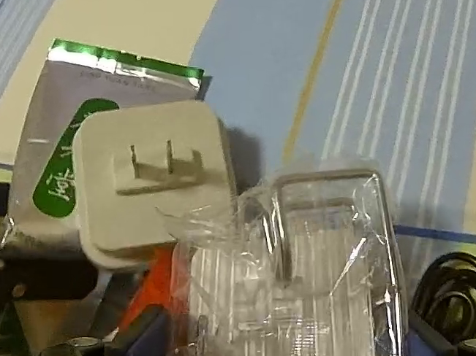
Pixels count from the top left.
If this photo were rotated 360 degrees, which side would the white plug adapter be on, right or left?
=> left
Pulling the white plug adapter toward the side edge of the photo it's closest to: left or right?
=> left
